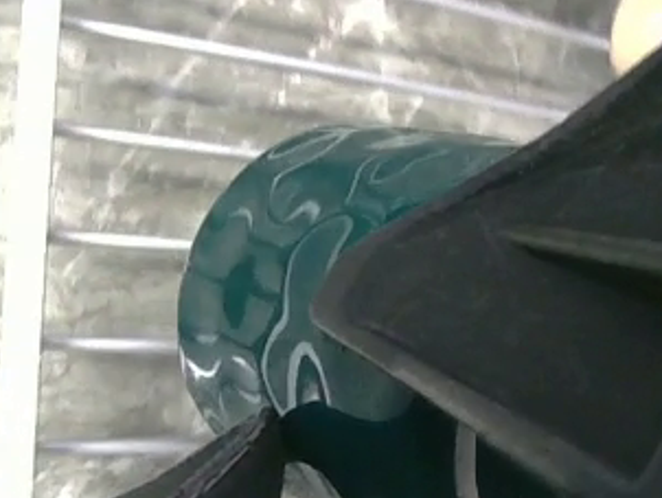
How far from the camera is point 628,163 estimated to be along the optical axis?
0.318 feet

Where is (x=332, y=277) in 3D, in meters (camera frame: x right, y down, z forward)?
(0.000, 0.004, 0.125)

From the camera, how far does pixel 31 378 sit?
17.6cm

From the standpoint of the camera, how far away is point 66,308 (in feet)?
0.801

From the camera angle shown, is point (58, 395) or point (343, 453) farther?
point (58, 395)

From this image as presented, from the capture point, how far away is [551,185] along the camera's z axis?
0.342 ft

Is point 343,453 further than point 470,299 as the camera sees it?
Yes

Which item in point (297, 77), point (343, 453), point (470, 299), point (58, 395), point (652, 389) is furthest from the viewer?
point (297, 77)

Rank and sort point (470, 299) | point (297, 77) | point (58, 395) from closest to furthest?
point (470, 299)
point (58, 395)
point (297, 77)

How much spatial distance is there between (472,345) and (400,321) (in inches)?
0.56

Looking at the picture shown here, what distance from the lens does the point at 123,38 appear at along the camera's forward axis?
0.821 feet

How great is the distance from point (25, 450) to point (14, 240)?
0.041 metres

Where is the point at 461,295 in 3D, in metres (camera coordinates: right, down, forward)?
(0.016, 0.006, 0.105)

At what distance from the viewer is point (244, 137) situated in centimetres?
26.0

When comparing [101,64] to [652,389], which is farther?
[101,64]

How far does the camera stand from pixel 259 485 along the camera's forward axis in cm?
13.3

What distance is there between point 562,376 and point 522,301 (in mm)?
14

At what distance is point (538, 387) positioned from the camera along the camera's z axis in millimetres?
85

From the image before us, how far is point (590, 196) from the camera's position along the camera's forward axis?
98mm

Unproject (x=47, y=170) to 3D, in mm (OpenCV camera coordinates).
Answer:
(-54, -15, 179)

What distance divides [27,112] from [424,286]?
0.101m

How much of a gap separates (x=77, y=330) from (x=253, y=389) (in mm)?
109

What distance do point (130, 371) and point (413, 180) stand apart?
0.137m
